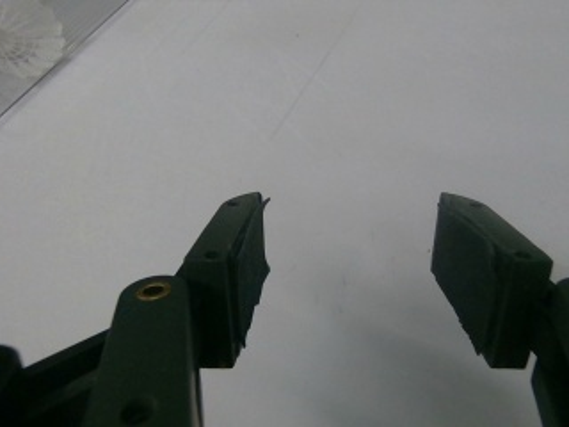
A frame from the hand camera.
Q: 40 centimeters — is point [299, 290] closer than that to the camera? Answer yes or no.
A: yes
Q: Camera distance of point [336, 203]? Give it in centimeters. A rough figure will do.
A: Point [336, 203] sits about 17 centimeters away.
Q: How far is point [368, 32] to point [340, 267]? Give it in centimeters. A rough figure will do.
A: It's about 16 centimeters.
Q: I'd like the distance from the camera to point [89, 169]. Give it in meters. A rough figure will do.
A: About 0.25 meters from the camera.
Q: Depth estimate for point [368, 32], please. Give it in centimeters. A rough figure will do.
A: The camera is 24 centimeters from point [368, 32].
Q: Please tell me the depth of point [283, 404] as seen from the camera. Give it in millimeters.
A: 134 millimeters.
